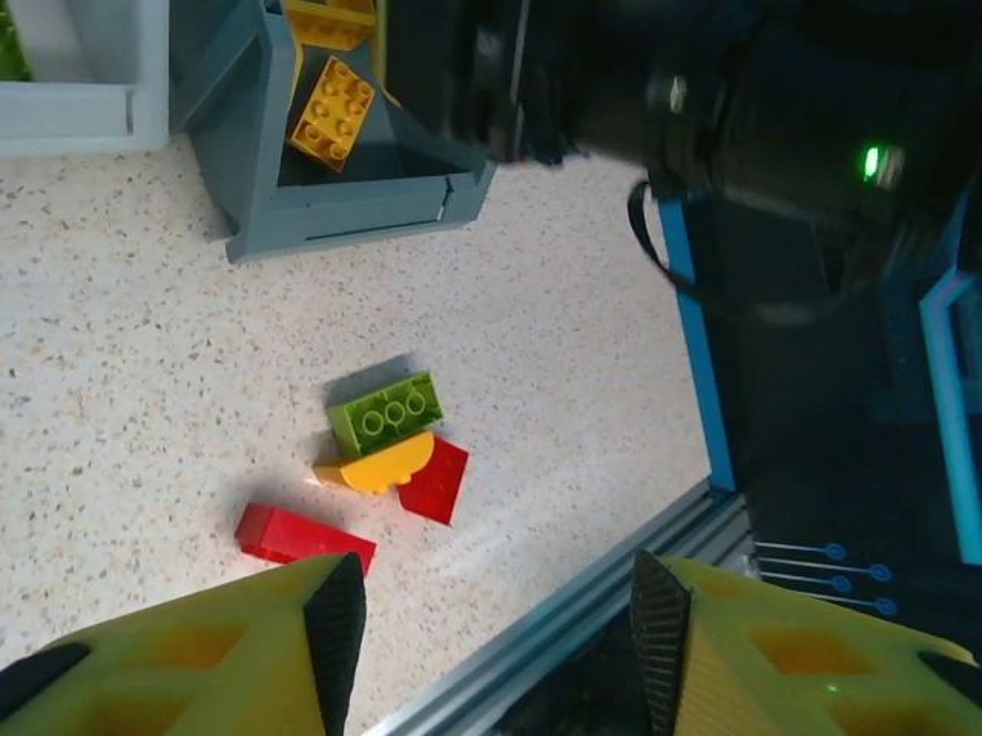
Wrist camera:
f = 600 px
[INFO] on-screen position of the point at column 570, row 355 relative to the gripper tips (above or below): above
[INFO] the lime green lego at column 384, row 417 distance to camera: 34.4 centimeters
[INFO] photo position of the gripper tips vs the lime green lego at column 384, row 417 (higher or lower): lower
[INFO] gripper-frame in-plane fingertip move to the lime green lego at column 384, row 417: left 6.7 centimeters, down 10.9 centimeters
